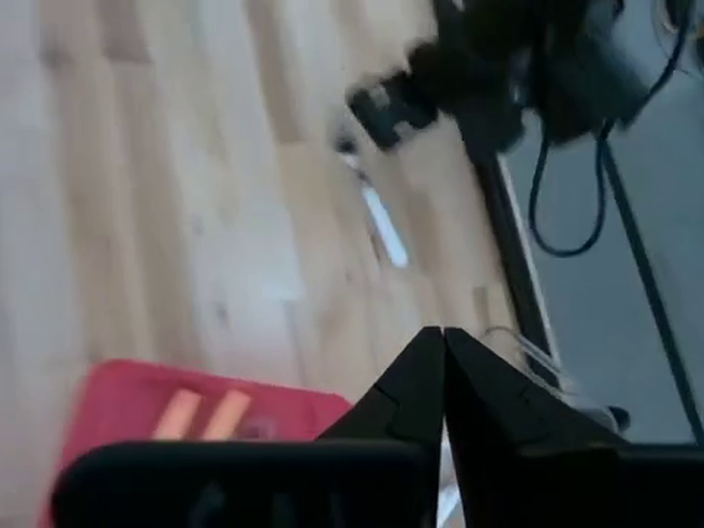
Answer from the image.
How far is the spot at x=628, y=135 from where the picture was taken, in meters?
1.922 m
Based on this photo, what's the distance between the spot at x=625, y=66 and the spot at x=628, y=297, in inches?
65.2 in
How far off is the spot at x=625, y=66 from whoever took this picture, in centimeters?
30.5 cm
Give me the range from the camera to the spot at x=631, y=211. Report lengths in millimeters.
1819 mm
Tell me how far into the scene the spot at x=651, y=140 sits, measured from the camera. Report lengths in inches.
77.5 in
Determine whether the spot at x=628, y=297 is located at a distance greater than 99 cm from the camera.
yes
